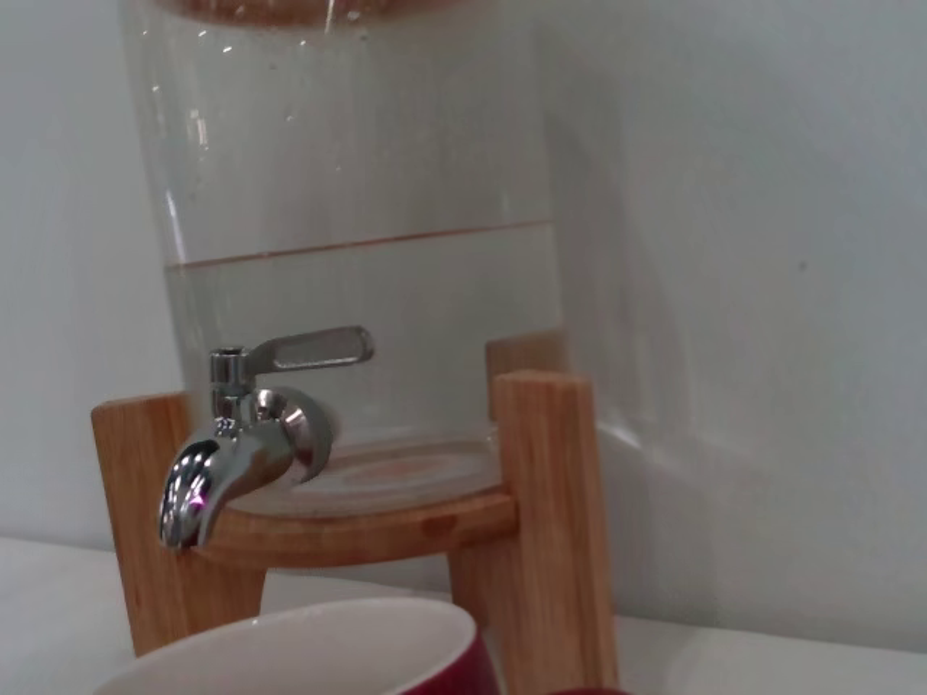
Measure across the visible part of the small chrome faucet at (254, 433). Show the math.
Physical span: about 3.9 cm
Edge pixels: (215, 416), (324, 463)
Span in pixels = sqrt((324 - 215)^2 + (463 - 416)^2) = 119 px
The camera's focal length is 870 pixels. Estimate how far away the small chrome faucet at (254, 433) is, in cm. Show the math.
Distance from the camera = focal length * physical span / span in pixels = 870 * 3.9 / 119 = 28.5 cm
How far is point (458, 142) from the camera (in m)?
0.294
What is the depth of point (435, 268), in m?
0.292
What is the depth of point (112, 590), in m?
0.552
